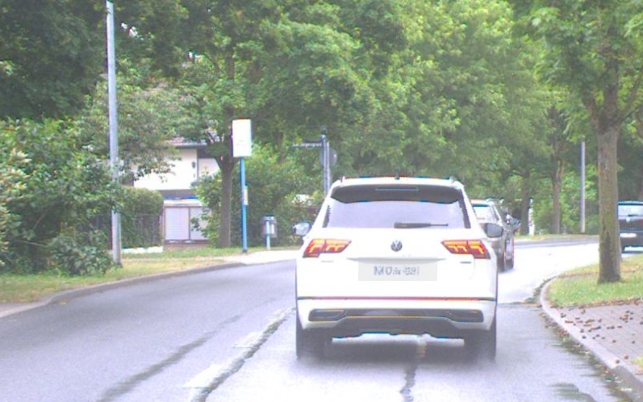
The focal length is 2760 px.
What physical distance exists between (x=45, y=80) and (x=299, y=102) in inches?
1394

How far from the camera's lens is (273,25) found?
58.2m

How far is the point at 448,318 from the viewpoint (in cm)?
2369

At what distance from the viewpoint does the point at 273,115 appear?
2907 inches

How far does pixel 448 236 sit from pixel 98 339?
5843 mm

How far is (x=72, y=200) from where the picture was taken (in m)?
45.8

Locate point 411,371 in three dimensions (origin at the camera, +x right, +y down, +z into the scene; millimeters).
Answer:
(769, 1452, 23661)

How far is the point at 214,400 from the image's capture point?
19962 mm

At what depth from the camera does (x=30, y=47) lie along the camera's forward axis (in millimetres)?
40780

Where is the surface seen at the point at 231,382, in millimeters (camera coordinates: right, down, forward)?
(-718, 1424, 21949)

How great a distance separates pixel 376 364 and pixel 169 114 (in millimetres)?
44024

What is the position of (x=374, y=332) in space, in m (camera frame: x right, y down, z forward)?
(0.46, 1.12, 23.72)

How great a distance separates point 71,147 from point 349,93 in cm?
2553

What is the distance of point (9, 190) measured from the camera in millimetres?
42717

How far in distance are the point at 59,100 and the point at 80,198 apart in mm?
7745

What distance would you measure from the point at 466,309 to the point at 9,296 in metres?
14.3

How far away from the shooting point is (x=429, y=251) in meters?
23.8

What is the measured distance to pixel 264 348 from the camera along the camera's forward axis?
27247 mm
